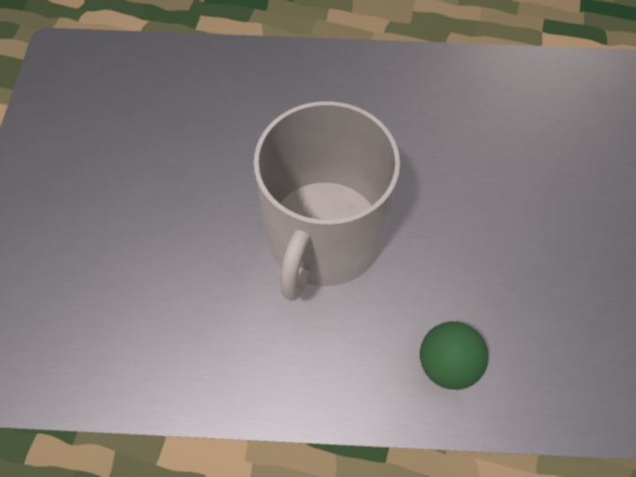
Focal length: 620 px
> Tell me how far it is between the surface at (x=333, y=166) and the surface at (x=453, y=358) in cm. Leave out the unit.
15.2
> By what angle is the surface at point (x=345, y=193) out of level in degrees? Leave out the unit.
1
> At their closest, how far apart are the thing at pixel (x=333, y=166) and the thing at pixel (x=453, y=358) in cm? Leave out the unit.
5.9
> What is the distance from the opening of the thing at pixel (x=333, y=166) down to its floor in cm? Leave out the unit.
8.6
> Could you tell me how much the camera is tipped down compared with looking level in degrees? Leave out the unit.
64
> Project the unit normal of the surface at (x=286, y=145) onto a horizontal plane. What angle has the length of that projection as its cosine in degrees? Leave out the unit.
0
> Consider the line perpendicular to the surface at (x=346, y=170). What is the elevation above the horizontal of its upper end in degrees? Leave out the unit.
0
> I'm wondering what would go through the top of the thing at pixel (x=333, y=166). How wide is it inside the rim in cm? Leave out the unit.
7.6
